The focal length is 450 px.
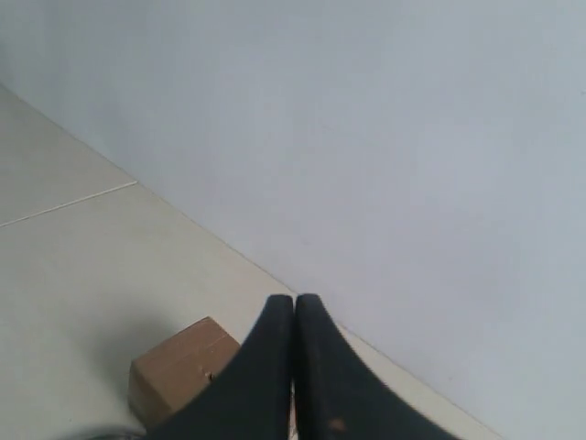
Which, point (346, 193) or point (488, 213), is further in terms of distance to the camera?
point (346, 193)

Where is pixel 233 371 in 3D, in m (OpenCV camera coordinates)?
(-0.010, 0.030, 0.079)

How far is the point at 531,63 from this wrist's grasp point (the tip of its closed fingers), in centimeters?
54.2

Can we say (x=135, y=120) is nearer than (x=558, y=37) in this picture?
No

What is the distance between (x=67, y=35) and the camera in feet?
3.813

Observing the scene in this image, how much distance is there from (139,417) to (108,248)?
40.3 centimetres

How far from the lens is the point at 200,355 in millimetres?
642

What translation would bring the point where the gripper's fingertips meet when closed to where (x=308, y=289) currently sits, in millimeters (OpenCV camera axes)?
(34, 145, 805)

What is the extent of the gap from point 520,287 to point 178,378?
0.489 meters

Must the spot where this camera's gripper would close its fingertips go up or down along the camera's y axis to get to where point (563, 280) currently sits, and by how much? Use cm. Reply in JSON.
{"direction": "down", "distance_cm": 7.0}

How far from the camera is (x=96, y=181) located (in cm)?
117.4

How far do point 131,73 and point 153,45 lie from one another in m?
0.119

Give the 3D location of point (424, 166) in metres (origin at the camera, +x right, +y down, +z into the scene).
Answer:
(0.196, -0.054, 0.668)

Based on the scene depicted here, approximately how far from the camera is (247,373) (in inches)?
3.09

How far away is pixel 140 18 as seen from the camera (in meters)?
0.966

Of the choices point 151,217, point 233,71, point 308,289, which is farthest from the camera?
point 151,217

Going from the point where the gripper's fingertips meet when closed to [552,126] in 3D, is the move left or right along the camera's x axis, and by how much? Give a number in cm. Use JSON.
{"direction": "right", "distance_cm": 31.4}

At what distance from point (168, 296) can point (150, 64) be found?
504 mm

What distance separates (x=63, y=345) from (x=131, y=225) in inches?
13.59

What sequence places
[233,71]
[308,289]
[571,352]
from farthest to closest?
[308,289] > [233,71] > [571,352]

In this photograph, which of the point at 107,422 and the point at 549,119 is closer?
the point at 549,119

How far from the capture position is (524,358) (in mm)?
681

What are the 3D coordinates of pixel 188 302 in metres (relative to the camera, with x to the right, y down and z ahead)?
(-0.200, 0.193, 0.872)

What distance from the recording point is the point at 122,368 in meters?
0.730

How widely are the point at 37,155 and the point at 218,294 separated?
0.704 metres

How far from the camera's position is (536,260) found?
615 mm

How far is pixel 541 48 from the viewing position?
526 mm
